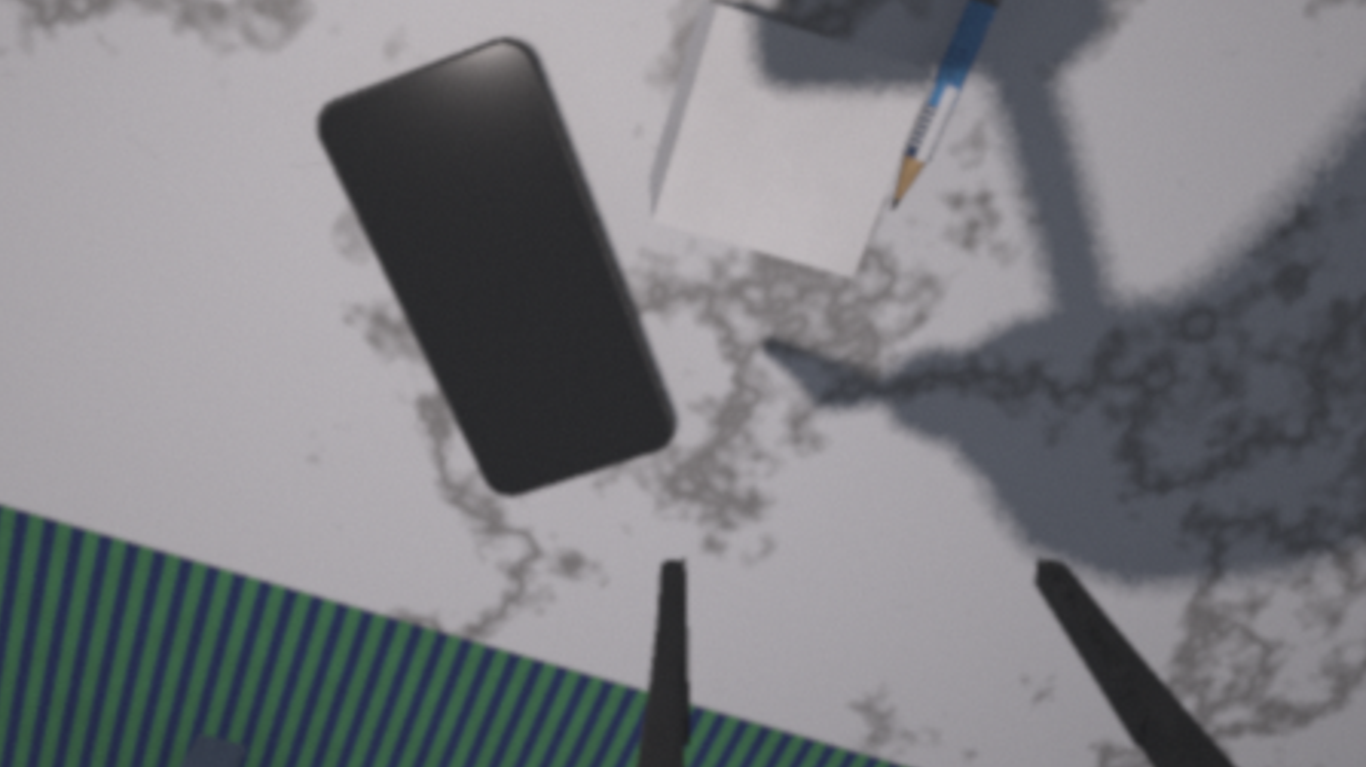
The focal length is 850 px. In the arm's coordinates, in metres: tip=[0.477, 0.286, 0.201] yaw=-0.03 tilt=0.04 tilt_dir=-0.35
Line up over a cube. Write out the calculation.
Cube: pixel (780, 139)
Where the gripper would land: (753, 295)
Gap right in the image ≈ -0.002 m
Gap up in the image ≈ 0.067 m
Image right, in the arm's axes = (cos(yaw), sin(yaw)) = (cos(-0.03), sin(-0.03)) = (1.000, -0.030)
Image up, in the arm's axes = (-sin(yaw), cos(yaw)) = (0.030, 1.000)
Move = gap right * image right + gap up * image up = -0.002 * (1.000, -0.030) + 0.067 * (0.030, 1.000) = (0.000, 0.067) m
New position = tip + move = (0.477, 0.286) + (0.000, 0.067) = (0.477, 0.353) m
Distance to move = sqrt(0.000^2 + 0.067^2) = 0.067 m
Lined up before moving (within 0.02 m)? 0.067 >= 0.02, so no
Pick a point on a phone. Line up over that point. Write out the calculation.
Phone: pixel (499, 264)
Where the gripper would land: (753, 295)
Gap right in the image ≈ -0.089 m
Gap up in the image ≈ 0.016 m
Image right, in the arm's axes = (cos(yaw), sin(yaw)) = (cos(-0.03), sin(-0.03)) = (1.000, -0.030)
Image up, in the arm's axes = (-sin(yaw), cos(yaw)) = (0.030, 1.000)
Move = gap right * image right + gap up * image up = -0.089 * (1.000, -0.030) + 0.016 * (0.030, 1.000) = (-0.089, 0.019) m
New position = tip + move = (0.477, 0.286) + (-0.089, 0.019) = (0.388, 0.305) m
Distance to move = sqrt((-0.089)^2 + 0.019^2) = 0.091 m
Lined up before moving (within 0.02 m)? 0.091 >= 0.02, so no
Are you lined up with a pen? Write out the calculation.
Pen: pixel (964, 47)
Where the gripper would land: (753, 295)
Gap right in the image ≈ 0.063 m
Gap up in the image ≈ 0.086 m
Image right, in the arm's axes = (cos(yaw), sin(yaw)) = (cos(-0.03), sin(-0.03)) = (1.000, -0.030)
Image up, in the arm's axes = (-sin(yaw), cos(yaw)) = (0.030, 1.000)
Move = gap right * image right + gap up * image up = 0.063 * (1.000, -0.030) + 0.086 * (0.030, 1.000) = (0.066, 0.084) m
New position = tip + move = (0.477, 0.286) + (0.066, 0.084) = (0.543, 0.370) m
Distance to move = sqrt(0.066^2 + 0.084^2) = 0.107 m
Lined up (within 0.02 m)? 0.107 >= 0.02, so no
